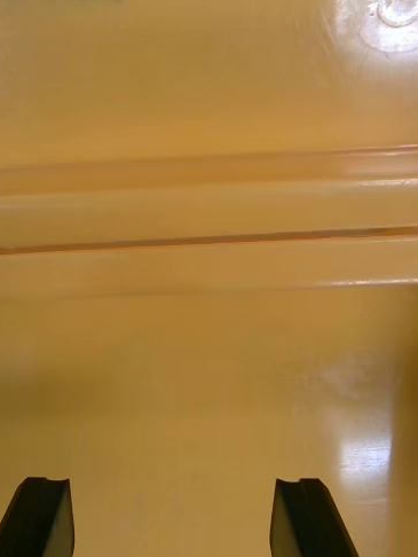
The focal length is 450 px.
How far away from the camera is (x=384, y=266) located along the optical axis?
0.136 meters

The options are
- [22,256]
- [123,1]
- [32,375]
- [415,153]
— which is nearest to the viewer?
[22,256]

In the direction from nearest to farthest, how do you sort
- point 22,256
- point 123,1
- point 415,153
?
point 22,256
point 123,1
point 415,153

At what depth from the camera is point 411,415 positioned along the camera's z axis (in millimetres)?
230

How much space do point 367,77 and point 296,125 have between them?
0.033m

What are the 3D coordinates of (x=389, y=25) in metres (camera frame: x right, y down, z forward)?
(0.069, -0.097, 0.177)

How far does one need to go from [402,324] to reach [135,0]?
0.587 feet

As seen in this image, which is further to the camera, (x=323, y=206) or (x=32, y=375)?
(x=32, y=375)

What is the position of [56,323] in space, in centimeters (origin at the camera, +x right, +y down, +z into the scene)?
(-7.0, 2.1, 20.4)

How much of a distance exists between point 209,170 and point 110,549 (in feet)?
0.685

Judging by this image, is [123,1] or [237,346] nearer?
[123,1]

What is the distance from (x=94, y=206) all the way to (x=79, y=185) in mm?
19

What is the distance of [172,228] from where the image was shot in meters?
0.130

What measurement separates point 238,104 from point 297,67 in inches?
1.04

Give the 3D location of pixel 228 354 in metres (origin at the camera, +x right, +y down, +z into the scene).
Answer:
(0.009, 0.036, 0.214)

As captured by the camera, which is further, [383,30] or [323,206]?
[383,30]

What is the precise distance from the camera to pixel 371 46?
0.585ft

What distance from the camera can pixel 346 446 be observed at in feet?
0.764

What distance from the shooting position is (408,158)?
0.594 feet

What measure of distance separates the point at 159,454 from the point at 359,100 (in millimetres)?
186

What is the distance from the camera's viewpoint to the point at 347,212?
133 mm

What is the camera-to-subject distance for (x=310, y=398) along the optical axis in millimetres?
223

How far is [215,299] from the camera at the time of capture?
206 millimetres
